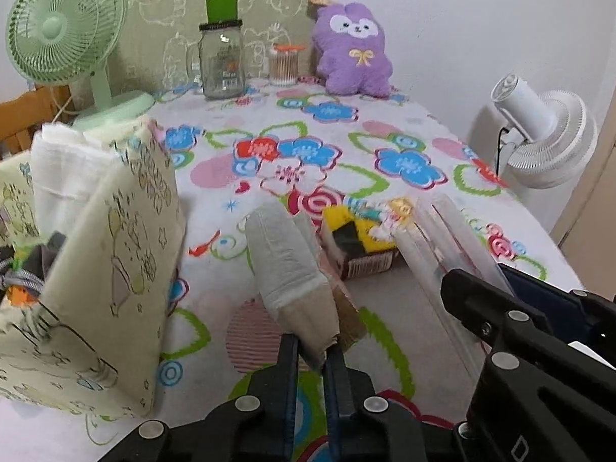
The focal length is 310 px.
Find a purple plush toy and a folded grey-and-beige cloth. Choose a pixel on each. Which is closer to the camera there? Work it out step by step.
Purple plush toy: at (354, 49), depth: about 43.8 cm
Folded grey-and-beige cloth: at (288, 264), depth: about 13.7 cm
Comparison: 13.7 < 43.8
Closer to the camera: folded grey-and-beige cloth
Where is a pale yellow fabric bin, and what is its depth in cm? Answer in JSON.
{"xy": [66, 294], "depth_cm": 7.7}
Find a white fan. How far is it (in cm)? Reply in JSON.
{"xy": [545, 137], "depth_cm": 51.2}
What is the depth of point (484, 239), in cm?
23.8
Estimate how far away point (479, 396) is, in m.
0.062
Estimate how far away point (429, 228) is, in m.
0.140
